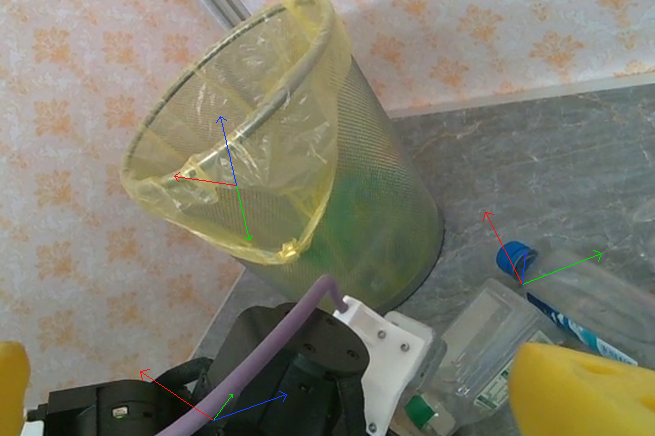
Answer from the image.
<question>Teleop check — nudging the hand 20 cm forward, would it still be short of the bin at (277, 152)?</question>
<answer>Yep.</answer>
